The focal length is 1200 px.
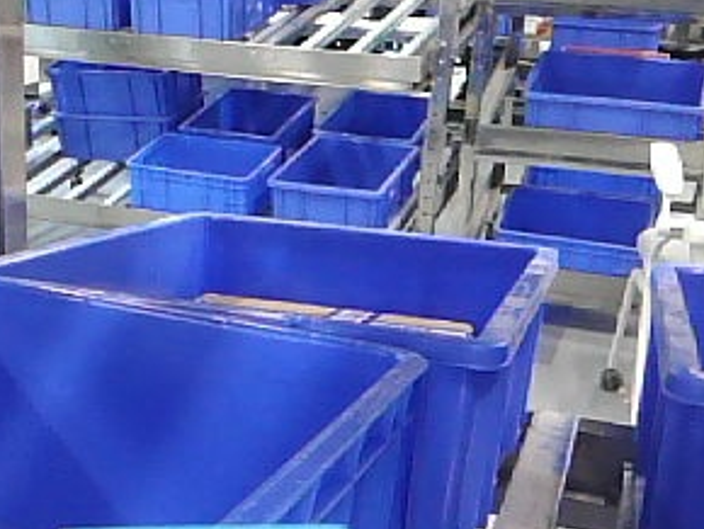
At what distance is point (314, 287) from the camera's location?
1071 mm

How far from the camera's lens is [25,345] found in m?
0.676

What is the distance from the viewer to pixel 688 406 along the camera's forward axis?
2.091 feet

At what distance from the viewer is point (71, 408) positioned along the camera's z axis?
67.4 centimetres

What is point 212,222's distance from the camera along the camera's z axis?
1092 mm

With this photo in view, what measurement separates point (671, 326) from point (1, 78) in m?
0.473

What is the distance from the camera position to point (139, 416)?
663mm

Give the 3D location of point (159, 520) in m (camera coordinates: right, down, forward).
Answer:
(-0.111, 0.149, 0.675)

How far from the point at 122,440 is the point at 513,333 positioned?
22.7 cm

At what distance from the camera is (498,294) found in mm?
1035

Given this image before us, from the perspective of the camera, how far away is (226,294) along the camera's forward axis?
3.574ft

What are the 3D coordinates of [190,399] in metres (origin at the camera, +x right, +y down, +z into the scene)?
(-0.089, 0.075, 0.654)

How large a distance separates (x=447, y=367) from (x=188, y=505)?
165 millimetres

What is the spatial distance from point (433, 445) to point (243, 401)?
0.114m

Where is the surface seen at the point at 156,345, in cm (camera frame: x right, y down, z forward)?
(-10.8, 4.5, 65.6)

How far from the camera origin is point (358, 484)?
1.705ft
